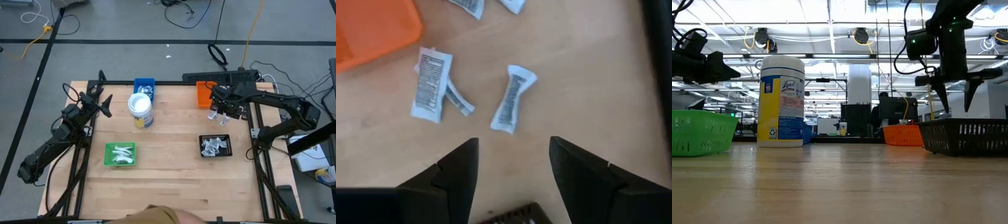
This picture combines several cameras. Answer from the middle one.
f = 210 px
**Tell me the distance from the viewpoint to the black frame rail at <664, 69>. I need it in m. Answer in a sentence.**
Relative to the camera, the black frame rail at <664, 69> sits at a depth of 0.183 m.

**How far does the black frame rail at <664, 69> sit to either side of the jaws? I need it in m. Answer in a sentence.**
Seen from the wrist camera, the black frame rail at <664, 69> is offset from the fingertips by 0.141 m right.

